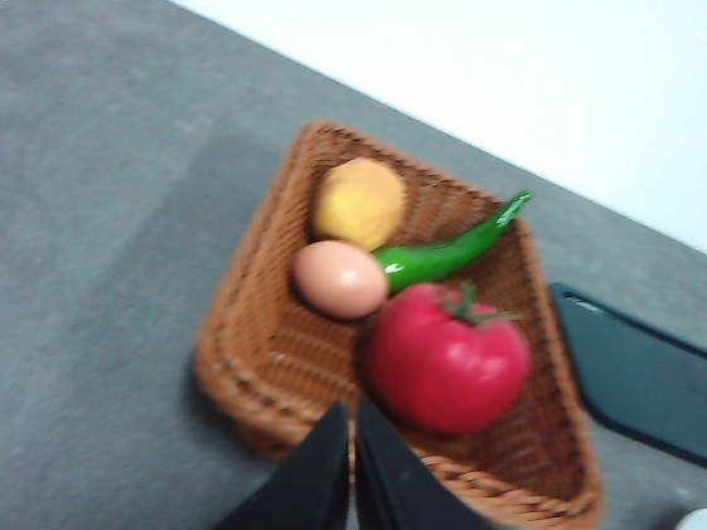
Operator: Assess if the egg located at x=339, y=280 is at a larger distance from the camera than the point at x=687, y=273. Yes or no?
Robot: No
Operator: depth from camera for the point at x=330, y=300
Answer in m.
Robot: 0.333 metres
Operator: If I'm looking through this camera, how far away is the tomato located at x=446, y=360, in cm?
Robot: 27.0 centimetres
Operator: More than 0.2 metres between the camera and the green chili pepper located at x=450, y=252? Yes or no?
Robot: Yes
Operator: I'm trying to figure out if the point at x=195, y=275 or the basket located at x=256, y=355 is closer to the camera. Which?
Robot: The basket located at x=256, y=355
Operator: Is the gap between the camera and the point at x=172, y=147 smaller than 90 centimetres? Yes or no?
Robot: Yes
